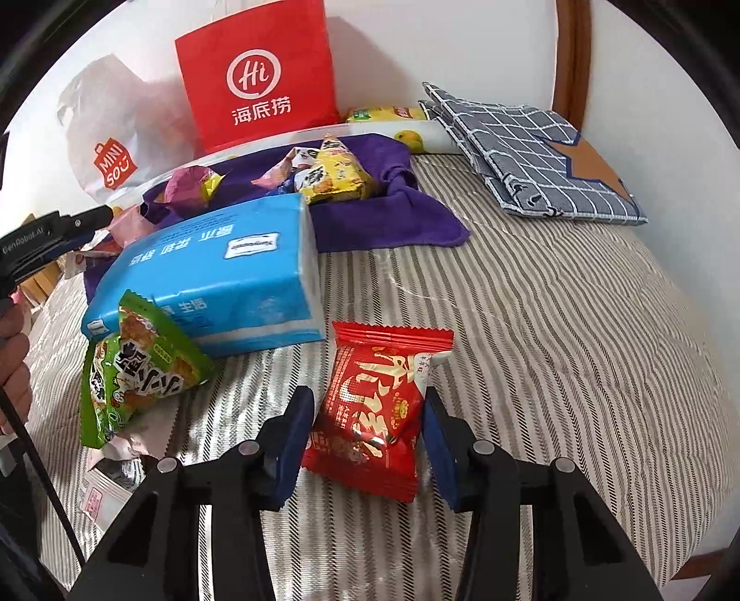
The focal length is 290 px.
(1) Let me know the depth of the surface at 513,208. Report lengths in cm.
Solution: 22.9
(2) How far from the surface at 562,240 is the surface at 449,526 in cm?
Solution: 25.0
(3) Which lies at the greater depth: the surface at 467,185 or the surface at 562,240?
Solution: surface at 467,185
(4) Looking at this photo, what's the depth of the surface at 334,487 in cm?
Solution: 11.1
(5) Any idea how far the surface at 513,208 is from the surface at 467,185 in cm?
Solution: 7.5
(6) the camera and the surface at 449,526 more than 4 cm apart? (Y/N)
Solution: Y.
